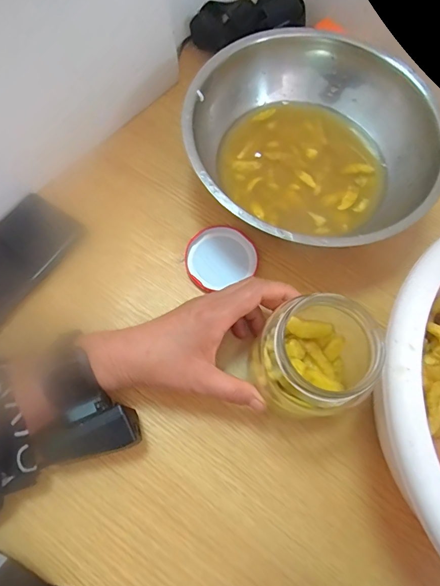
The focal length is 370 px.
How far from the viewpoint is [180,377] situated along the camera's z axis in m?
0.28

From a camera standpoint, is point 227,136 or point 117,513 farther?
point 227,136

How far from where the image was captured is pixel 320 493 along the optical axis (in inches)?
12.08

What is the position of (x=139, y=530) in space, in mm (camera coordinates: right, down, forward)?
(-64, 188, 289)

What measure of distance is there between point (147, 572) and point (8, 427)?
152 millimetres

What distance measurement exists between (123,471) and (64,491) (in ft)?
0.15

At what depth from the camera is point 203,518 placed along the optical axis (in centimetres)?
29.4

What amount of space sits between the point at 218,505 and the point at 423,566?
6.61 inches

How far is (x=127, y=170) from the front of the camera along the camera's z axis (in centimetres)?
40.3

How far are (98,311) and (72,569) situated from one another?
0.679 feet

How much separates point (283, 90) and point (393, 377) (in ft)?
1.14

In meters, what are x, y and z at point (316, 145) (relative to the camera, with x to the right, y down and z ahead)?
(0.106, -0.162, 0.414)

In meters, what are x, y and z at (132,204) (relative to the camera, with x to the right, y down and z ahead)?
(-0.091, -0.093, 0.391)

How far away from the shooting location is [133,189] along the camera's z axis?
1.301 ft

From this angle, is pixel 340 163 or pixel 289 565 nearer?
pixel 289 565

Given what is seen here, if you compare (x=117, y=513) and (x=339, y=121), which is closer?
(x=117, y=513)

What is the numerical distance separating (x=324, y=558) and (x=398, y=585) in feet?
0.19

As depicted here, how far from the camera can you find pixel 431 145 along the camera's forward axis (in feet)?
1.22

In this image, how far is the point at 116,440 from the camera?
281 mm

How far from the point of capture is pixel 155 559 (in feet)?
0.93

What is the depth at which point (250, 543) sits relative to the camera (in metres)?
0.29

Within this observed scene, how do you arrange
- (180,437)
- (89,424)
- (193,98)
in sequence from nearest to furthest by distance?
(89,424) < (180,437) < (193,98)

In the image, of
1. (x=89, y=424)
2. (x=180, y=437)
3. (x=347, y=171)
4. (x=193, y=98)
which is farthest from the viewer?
(x=347, y=171)
